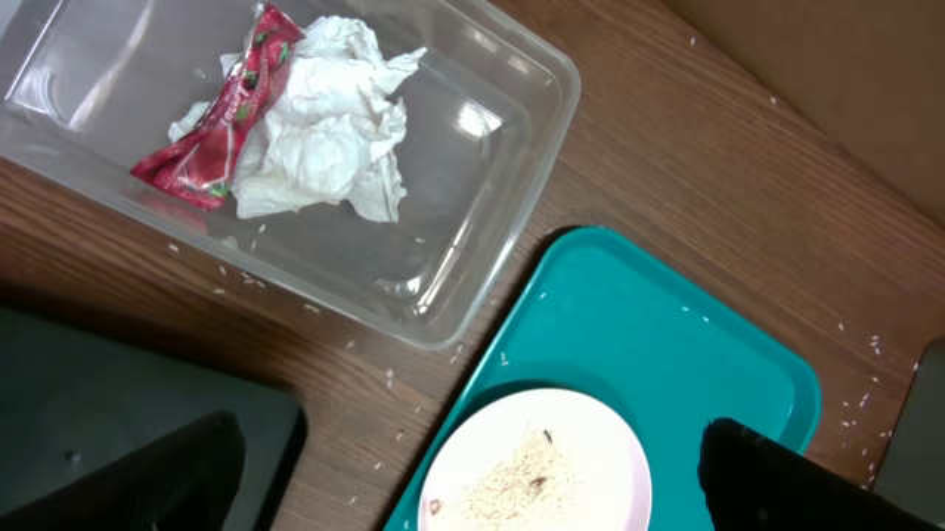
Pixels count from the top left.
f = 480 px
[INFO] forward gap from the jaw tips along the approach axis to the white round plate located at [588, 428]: 21.6 centimetres.
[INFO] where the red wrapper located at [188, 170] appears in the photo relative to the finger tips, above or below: Above.
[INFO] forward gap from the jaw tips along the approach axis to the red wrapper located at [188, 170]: 21.7 centimetres.
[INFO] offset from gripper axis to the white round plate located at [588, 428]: Right by 9.1 centimetres / down by 21.2 centimetres.
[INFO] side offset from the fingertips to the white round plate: Right by 9.1 centimetres.
